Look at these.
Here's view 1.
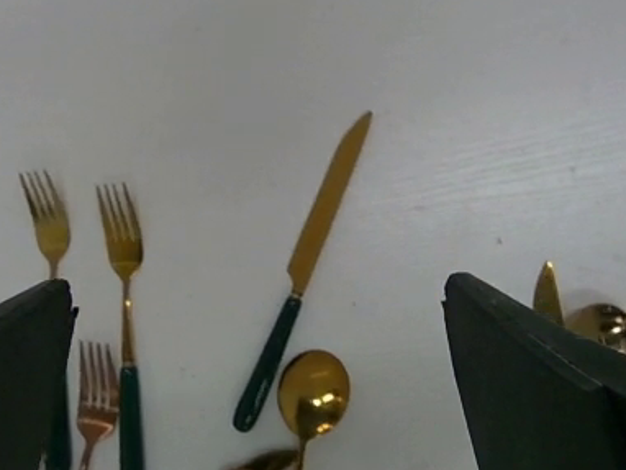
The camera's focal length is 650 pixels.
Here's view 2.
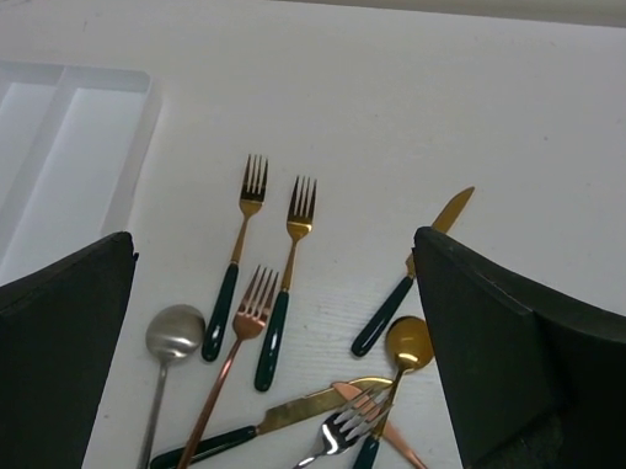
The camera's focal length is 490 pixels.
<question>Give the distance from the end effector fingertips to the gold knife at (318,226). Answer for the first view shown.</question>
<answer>22.9 centimetres</answer>
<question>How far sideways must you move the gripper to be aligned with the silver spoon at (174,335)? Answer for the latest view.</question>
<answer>9.0 centimetres left</answer>
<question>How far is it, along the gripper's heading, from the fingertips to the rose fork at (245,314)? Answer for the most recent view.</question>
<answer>9.5 centimetres</answer>
